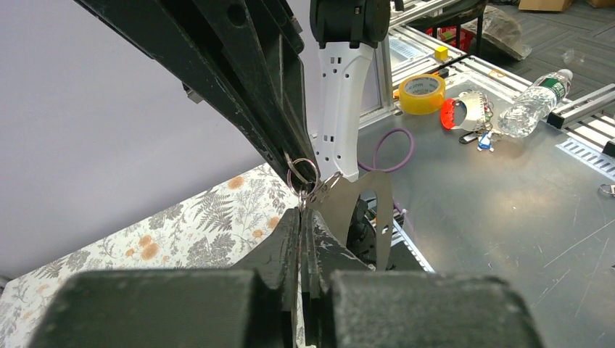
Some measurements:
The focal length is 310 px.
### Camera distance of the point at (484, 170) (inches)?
~23.1 inches

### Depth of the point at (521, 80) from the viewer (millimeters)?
~732 millimeters

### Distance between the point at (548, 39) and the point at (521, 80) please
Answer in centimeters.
~201.5 centimeters

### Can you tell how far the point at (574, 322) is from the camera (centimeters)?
~38.9 centimeters

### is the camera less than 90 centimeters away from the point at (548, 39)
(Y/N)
N

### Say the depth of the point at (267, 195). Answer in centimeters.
~69.1 centimeters

